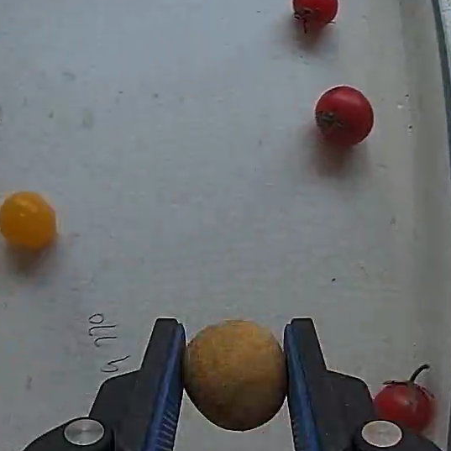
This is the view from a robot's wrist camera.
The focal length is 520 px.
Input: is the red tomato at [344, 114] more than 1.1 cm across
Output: yes
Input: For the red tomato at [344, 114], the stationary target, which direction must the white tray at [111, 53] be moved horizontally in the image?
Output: right
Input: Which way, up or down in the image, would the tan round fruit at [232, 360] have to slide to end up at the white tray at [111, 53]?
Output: up
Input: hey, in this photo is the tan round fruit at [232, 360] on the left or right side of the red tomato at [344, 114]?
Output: left
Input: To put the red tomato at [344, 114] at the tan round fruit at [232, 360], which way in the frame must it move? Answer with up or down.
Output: down
